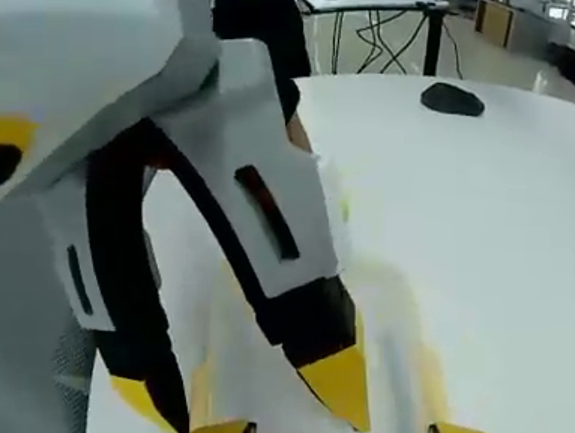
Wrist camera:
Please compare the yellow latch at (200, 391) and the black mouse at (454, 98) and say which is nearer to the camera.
The yellow latch
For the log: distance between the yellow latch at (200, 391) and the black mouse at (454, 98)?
49.7 cm
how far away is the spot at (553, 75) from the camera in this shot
268.7 cm
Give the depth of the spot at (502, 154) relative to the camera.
34.4 cm
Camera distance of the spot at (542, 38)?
285.2 cm
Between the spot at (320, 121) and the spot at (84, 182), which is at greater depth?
The spot at (320, 121)
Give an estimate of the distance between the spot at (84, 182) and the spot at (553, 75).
464.3 cm
